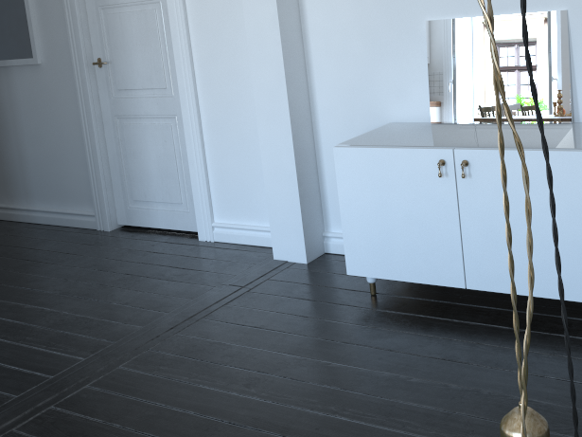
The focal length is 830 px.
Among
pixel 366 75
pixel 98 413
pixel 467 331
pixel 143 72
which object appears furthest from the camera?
pixel 143 72

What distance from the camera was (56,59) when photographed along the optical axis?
5.58 meters

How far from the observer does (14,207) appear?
20.5 feet

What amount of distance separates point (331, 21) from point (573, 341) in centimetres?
199

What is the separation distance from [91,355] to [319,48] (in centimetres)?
188

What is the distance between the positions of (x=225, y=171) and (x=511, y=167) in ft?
6.85

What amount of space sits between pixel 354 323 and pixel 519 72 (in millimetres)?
1353

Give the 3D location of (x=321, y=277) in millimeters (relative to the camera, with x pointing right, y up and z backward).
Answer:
(156, -293, -4342)

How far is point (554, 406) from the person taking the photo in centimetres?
287

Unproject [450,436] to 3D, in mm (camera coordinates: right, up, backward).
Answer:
(514, -688, -2780)

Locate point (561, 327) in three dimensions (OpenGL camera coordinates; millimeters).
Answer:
(1093, -434, -3422)

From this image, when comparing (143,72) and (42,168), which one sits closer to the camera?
(143,72)

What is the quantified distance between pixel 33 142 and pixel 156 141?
3.79ft

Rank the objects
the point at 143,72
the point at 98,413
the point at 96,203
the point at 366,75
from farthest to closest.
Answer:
1. the point at 96,203
2. the point at 143,72
3. the point at 366,75
4. the point at 98,413

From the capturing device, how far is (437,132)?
704 cm

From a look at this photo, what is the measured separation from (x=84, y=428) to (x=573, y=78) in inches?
96.8

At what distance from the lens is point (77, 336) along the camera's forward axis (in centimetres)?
399

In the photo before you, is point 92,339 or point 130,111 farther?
point 130,111

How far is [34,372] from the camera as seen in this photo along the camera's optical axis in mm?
3682

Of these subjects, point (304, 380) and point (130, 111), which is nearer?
point (304, 380)

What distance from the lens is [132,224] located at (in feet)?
18.6

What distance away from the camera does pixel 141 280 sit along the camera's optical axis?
4.65 meters

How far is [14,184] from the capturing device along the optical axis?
6214 mm
